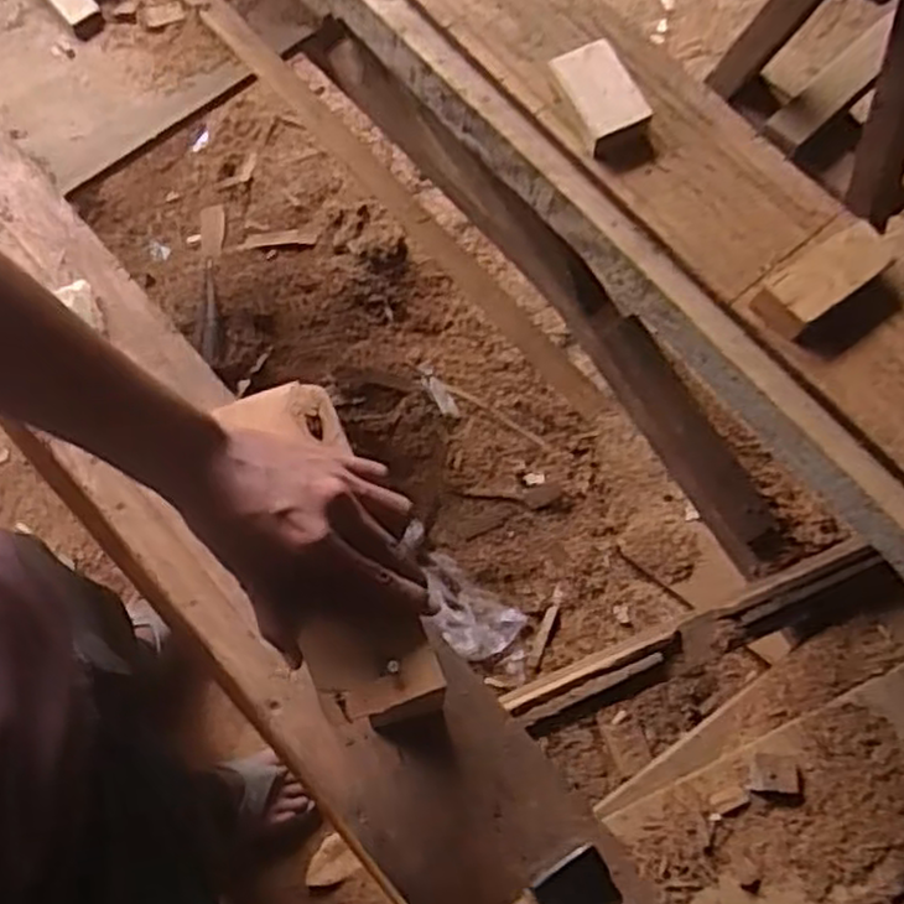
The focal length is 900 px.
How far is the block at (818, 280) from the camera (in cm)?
69.8
